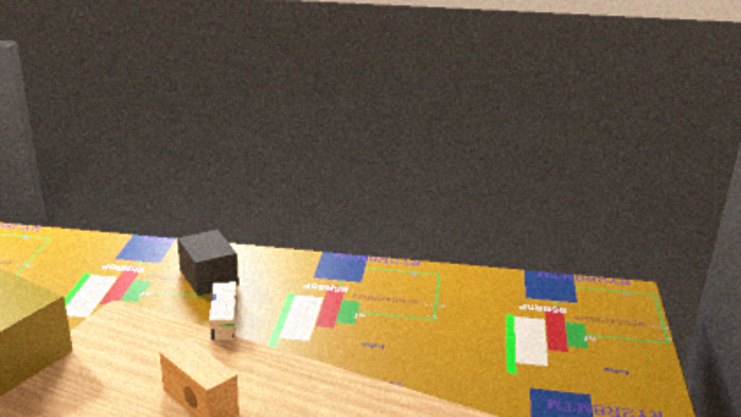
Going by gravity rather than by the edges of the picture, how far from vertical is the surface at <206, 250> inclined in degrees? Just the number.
89
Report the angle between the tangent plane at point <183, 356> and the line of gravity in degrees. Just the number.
89
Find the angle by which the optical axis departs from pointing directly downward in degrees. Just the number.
63
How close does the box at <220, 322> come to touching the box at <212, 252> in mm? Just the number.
24
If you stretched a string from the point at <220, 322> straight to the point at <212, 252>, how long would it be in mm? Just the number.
115
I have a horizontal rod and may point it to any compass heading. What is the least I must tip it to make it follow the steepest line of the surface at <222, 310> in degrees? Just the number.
1
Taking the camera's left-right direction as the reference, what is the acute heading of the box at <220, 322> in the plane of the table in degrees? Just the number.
85
